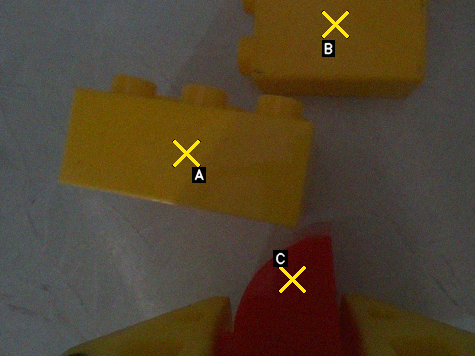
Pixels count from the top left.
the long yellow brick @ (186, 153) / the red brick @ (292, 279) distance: 1.2 in
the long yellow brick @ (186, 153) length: 1.9 in
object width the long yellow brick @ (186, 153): 0.9 in
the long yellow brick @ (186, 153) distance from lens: 2.6 in
